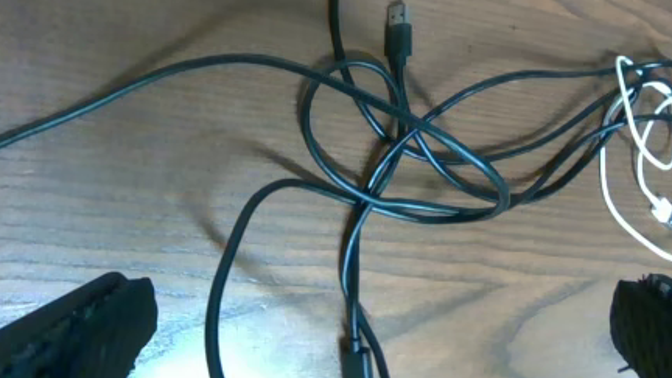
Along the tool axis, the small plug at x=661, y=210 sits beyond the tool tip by 9 inches.
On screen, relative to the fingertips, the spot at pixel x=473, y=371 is lower.
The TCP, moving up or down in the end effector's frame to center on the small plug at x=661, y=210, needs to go 6 inches down.
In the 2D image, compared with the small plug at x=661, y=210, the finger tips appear lower.
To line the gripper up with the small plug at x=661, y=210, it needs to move 8 inches right.
